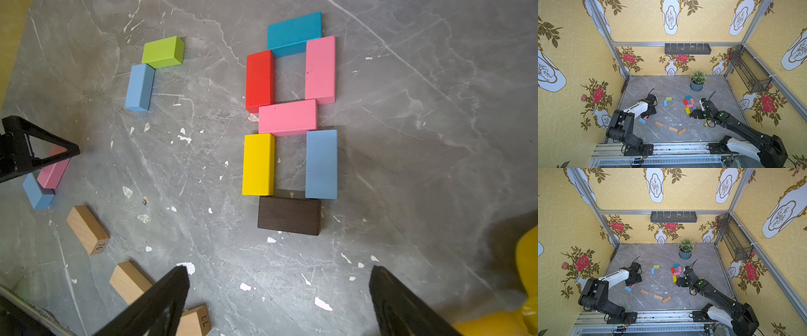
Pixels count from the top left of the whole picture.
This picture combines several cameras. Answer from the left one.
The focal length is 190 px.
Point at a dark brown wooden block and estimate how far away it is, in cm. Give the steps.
Pixel: (289, 215)
Edge pixels: (258, 213), (320, 217)
Span in pixels = √((320 − 258)² + (217 − 213)²) = 62 px
Actual span ≈ 5.8 cm
Distance from the camera = focal length × actual span / span in pixels = 190 × 5.8 / 62 = 17.8 cm
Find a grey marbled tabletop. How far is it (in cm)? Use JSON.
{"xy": [422, 145], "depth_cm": 16.6}
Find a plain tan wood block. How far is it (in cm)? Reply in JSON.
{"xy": [87, 228], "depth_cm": 25.8}
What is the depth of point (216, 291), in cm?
20.5
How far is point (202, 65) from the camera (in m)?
0.253
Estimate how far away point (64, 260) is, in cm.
28.3
